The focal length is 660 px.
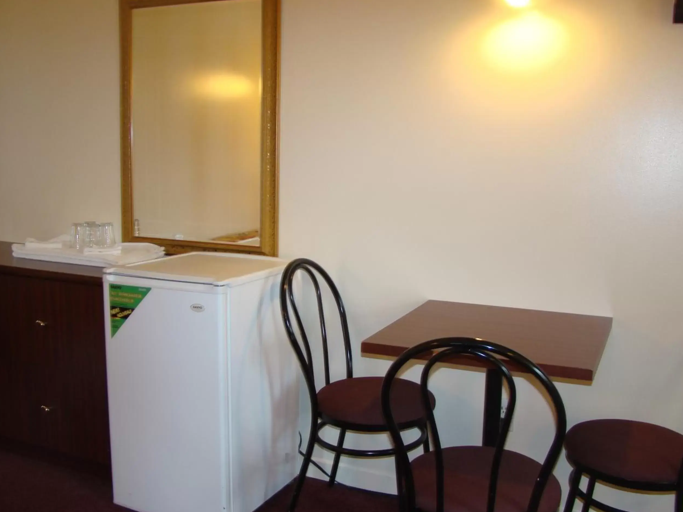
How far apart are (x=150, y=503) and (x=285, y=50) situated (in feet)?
5.61

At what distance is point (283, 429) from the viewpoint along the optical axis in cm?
247

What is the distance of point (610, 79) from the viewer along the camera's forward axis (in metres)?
2.07

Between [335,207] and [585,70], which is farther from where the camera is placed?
[335,207]

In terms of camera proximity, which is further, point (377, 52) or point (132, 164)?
point (132, 164)

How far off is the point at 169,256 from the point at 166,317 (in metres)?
0.63

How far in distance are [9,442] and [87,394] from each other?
0.63m

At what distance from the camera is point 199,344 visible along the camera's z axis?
209 cm

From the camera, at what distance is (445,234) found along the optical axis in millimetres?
2326

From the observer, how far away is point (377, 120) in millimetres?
2382

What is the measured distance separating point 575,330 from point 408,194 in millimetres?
759

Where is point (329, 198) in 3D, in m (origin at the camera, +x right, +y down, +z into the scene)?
(-0.05, -0.22, 2.49)

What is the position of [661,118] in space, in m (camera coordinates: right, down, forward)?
(0.98, -0.42, 2.03)

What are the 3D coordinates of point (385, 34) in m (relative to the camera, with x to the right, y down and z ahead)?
(0.15, -0.78, 2.34)

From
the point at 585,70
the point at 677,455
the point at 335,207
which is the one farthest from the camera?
the point at 335,207

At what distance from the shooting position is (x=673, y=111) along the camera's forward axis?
6.62 feet

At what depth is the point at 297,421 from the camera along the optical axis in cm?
260

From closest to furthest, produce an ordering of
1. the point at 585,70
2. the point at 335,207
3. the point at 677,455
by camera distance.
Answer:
the point at 677,455 < the point at 585,70 < the point at 335,207

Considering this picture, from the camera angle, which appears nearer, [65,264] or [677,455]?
[677,455]

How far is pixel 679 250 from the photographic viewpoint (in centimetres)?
205

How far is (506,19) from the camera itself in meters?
2.17

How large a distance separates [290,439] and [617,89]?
66.4 inches

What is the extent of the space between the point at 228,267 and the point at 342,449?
75cm
